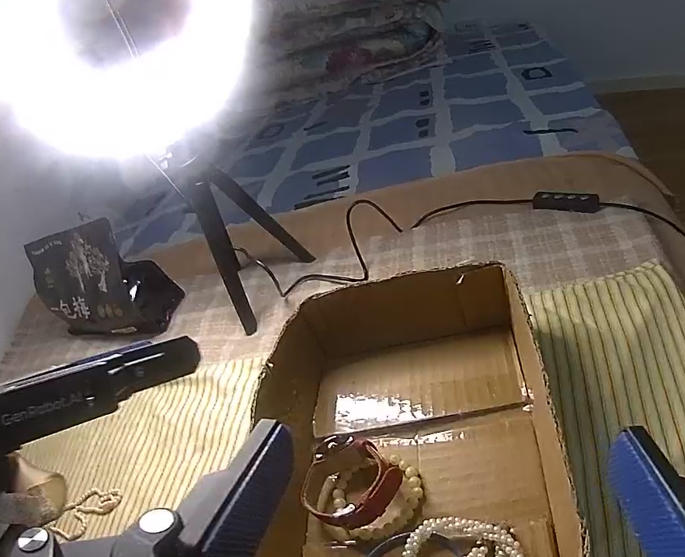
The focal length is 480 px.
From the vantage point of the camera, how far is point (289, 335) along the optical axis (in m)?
0.353

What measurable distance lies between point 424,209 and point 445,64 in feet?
2.342

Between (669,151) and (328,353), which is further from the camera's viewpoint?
(669,151)

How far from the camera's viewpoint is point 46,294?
1.957 feet

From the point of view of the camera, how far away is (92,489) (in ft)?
1.265

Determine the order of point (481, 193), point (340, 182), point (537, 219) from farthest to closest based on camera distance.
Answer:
point (340, 182), point (481, 193), point (537, 219)

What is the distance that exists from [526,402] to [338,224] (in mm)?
345

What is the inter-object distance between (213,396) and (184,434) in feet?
0.147

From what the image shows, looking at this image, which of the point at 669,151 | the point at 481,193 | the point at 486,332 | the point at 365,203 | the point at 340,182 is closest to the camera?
the point at 486,332

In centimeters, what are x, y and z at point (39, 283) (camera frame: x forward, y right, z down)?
(59.5, -44.7, 0.3)

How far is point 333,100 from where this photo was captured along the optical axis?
1086mm

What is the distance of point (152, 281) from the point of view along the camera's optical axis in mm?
539

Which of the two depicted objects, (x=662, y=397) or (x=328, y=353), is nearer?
(x=662, y=397)

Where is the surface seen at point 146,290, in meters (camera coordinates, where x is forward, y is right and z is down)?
(0.532, -0.234, 0.013)

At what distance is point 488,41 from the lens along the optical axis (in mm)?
1166

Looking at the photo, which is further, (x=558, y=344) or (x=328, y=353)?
(x=328, y=353)

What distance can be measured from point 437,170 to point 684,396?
46.0 centimetres

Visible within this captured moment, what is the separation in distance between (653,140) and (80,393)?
1447mm

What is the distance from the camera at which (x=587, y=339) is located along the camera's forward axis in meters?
0.310

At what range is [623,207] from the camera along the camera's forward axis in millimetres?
413

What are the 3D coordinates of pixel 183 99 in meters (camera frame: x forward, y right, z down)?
(0.389, -0.147, -0.157)

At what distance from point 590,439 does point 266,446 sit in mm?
234

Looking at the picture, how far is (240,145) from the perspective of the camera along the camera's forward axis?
1045 mm
